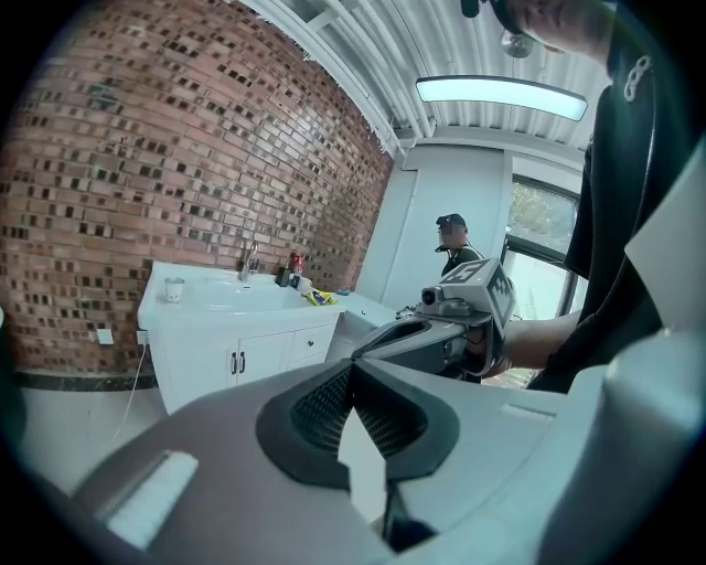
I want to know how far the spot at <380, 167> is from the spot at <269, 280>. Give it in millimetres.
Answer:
1733
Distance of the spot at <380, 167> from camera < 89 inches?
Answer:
yes
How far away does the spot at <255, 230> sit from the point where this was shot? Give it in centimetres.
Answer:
94
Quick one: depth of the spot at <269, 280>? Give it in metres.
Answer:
1.09
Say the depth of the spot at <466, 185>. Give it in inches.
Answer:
58
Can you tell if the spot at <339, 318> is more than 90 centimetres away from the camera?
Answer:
yes
